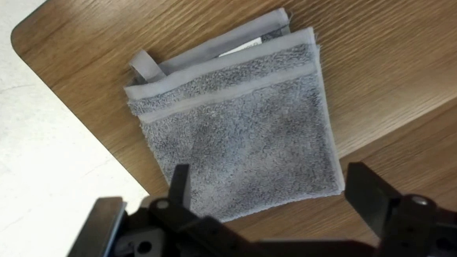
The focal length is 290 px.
breadth of the grey towel: 171 mm
distance from the grey towel at (236, 134) to the white tag at (240, 47): 77 mm
